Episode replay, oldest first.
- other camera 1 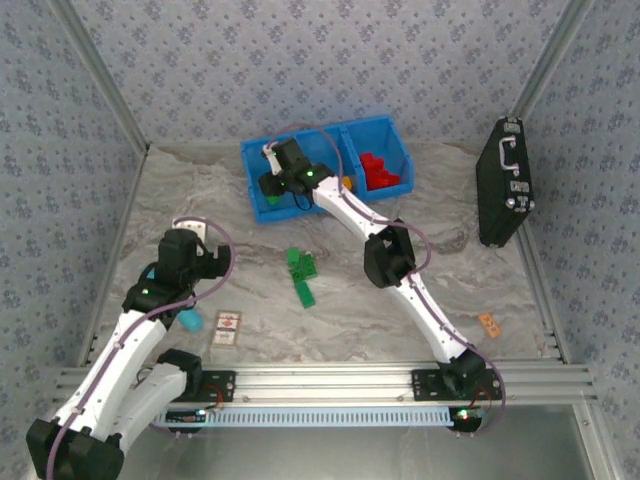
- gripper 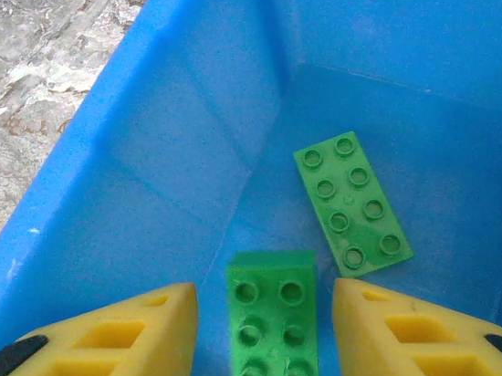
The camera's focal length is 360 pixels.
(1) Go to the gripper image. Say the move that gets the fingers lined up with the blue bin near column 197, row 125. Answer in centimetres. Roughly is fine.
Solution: left by 2 cm, up by 3 cm
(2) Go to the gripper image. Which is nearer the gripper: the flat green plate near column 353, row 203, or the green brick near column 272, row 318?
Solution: the green brick
